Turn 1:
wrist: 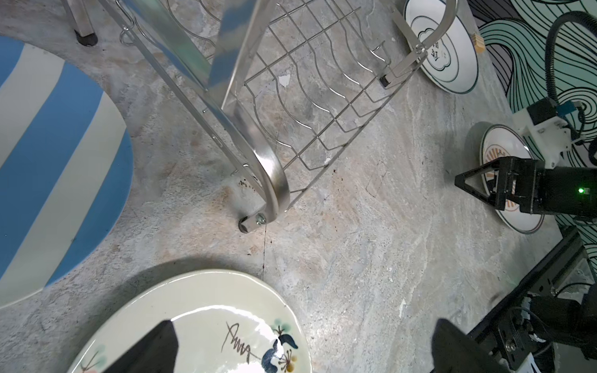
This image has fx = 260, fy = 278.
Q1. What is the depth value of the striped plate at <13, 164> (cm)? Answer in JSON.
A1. {"value_cm": 21.3}

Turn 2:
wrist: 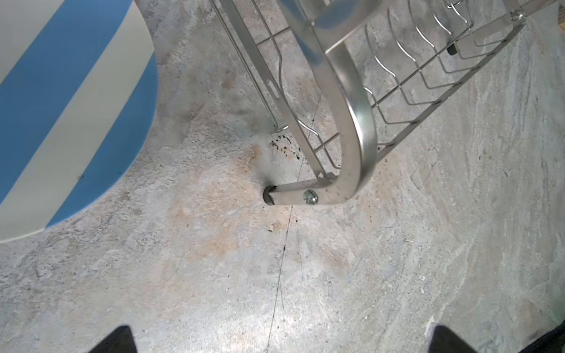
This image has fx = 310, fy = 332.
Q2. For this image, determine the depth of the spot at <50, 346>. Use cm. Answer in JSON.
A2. {"value_cm": 19.6}

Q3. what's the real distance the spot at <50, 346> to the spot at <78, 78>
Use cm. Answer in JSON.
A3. {"value_cm": 16.3}

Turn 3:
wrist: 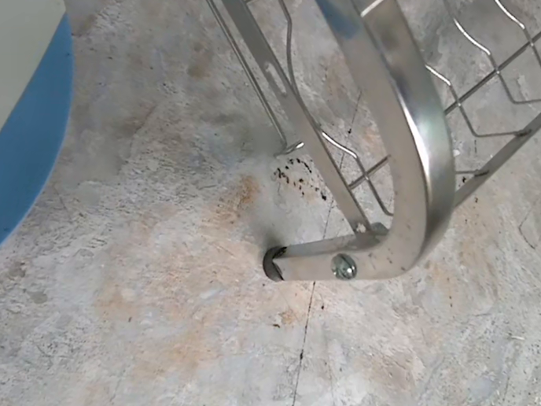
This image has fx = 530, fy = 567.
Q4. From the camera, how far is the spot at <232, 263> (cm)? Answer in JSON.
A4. {"value_cm": 25.6}

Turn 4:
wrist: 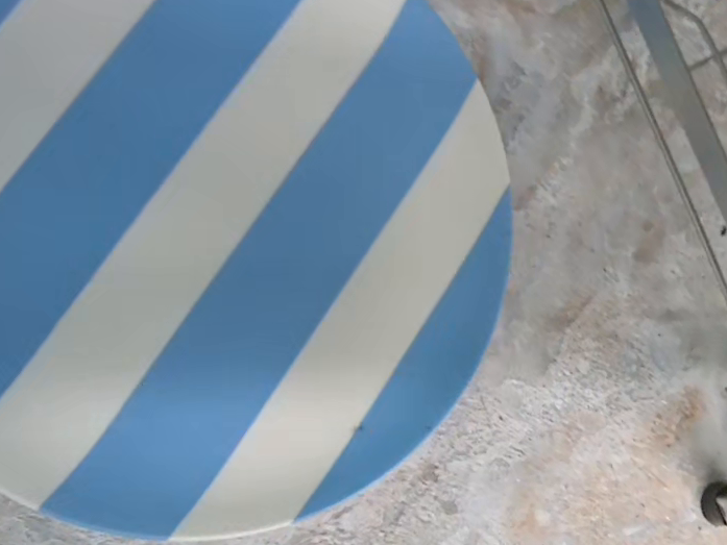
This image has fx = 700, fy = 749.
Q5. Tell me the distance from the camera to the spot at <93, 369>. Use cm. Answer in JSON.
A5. {"value_cm": 25.1}

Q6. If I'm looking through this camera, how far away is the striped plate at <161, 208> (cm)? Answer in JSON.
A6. {"value_cm": 26.2}

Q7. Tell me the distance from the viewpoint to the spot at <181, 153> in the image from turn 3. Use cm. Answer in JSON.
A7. {"value_cm": 25.3}

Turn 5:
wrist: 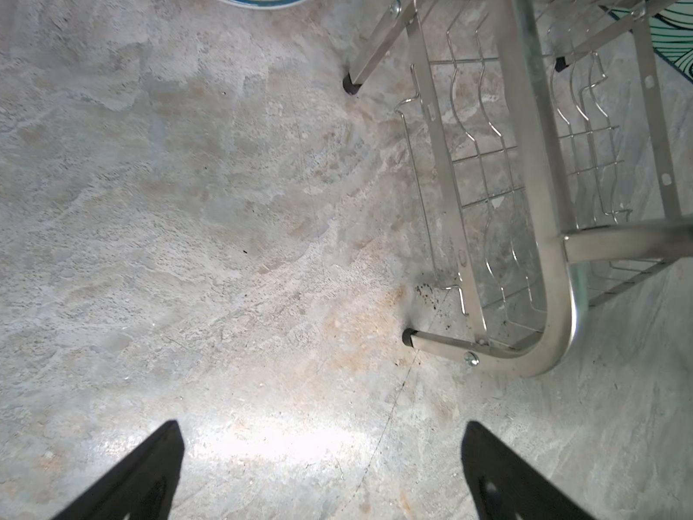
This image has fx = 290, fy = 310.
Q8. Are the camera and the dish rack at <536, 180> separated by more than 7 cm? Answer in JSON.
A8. {"value": true}

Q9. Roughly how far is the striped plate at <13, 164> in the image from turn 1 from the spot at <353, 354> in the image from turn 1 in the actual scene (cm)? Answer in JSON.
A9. {"value_cm": 35.7}

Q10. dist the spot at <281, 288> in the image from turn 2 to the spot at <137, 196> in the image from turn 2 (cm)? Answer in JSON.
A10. {"value_cm": 13.5}

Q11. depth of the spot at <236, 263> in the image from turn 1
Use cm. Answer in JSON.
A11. {"value_cm": 27.3}

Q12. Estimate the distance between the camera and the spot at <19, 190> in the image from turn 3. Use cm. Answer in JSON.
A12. {"value_cm": 21.7}

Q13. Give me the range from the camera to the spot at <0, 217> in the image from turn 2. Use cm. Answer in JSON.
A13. {"value_cm": 18.4}

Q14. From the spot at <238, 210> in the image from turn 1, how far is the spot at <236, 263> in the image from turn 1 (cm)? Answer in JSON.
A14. {"value_cm": 5.0}

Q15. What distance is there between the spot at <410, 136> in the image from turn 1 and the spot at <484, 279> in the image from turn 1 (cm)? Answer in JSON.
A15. {"value_cm": 24.7}

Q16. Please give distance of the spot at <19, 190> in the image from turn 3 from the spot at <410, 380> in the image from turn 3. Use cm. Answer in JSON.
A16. {"value_cm": 21.2}

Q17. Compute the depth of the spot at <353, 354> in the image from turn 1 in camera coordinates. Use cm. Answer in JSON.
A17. {"value_cm": 30.5}

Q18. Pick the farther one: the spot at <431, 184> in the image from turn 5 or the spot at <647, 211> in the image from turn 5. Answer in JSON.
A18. {"value": "spot at <647, 211> in the image from turn 5"}

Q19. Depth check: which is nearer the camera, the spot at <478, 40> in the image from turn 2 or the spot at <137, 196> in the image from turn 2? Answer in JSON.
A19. {"value": "spot at <137, 196> in the image from turn 2"}

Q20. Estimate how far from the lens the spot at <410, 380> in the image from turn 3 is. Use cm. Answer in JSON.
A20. {"value_cm": 28.7}

